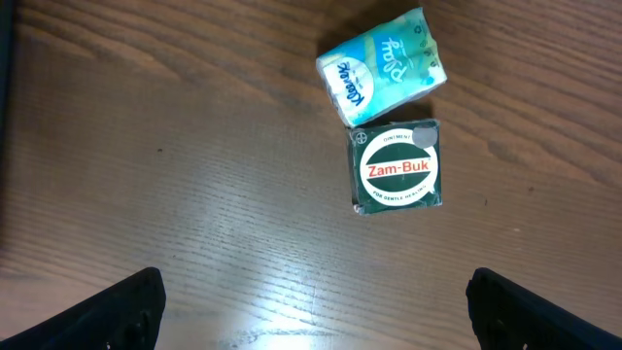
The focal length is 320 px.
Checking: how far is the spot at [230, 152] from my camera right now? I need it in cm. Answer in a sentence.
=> Relative to the camera, the spot at [230, 152] sits at a depth of 24.0cm.
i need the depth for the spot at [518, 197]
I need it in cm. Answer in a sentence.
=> Looking through the camera, the spot at [518, 197] is about 25.6cm away.
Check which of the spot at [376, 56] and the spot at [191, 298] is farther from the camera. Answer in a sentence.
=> Comparing how far the spot at [376, 56] and the spot at [191, 298] are from the camera, the farther is the spot at [191, 298].
